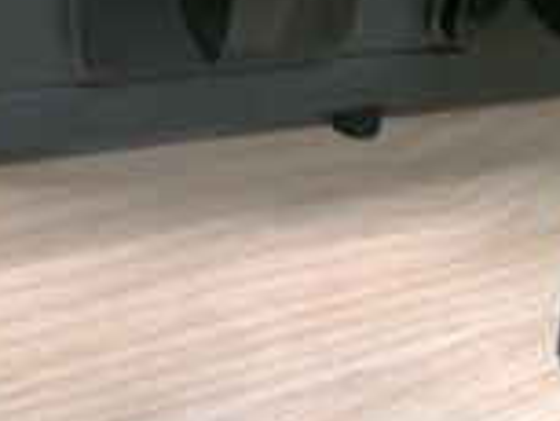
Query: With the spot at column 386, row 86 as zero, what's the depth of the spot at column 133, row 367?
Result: -7.7 cm
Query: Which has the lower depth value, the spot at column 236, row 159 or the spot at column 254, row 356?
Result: The spot at column 254, row 356
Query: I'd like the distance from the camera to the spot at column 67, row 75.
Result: 19.8 cm
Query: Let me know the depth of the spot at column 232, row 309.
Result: 18.8 cm
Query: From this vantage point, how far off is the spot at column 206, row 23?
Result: 19.2 cm
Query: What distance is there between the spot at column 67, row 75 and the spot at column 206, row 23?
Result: 3.9 cm
